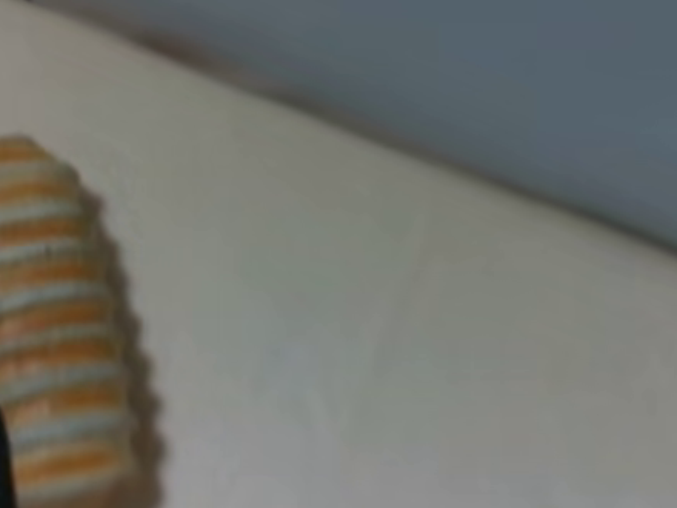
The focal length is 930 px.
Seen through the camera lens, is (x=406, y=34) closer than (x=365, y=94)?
Yes

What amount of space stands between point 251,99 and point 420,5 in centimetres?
10.0

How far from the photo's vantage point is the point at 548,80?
0.354 metres

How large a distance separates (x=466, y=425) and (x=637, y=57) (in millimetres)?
152

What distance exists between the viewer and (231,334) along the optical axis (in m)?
0.377

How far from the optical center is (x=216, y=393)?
0.368 metres

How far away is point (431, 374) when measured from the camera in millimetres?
375

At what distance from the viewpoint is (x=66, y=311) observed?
1.105ft

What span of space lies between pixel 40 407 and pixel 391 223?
160 millimetres

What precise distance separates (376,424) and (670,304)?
133 mm

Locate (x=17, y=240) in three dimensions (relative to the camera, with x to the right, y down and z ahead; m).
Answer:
(-0.116, -0.005, 0.342)

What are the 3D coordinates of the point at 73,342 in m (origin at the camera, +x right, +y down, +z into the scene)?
(-0.093, 0.031, 0.330)

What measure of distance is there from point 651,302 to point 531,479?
3.61 inches

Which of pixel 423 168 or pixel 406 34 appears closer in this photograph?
pixel 406 34

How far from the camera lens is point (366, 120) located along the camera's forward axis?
42.8cm

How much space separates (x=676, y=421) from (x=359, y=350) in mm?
127

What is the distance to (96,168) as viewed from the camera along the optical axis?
0.401 m

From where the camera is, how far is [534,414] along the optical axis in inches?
14.62

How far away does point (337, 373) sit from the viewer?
37.3 cm

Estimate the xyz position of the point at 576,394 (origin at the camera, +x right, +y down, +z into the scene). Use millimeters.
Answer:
(94, 56, 375)
